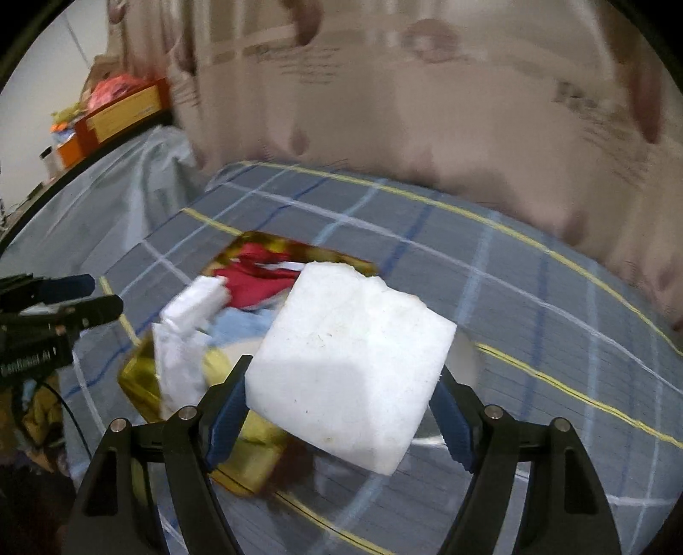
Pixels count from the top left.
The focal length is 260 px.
Please report the distance between the lens and the spot at pixel (229, 257). Tell me briefly.
=> Maybe 29.0 cm.
Depth to the spot at pixel (224, 346), please. Tell me briefly.
=> Roughly 17.4 cm from the viewpoint.
Which is farther out, the white foam block @ (345, 367) or the spot at pixel (378, 482)? Tell me briefly. If it isn't there, say "NOT_FOUND".
=> The spot at pixel (378, 482), I'd say.
Tell me if the tray @ (140, 387) is farther away than the spot at pixel (221, 443). Return a boolean. If it isn't there, say "NOT_FOUND".
=> True
